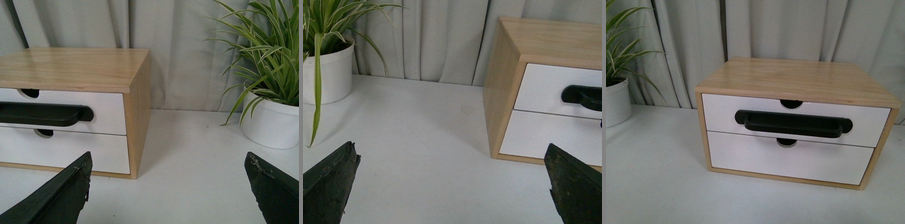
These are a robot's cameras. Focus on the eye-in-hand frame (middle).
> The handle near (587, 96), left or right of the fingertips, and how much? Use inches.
right by 8.7 inches
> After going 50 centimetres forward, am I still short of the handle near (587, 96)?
no
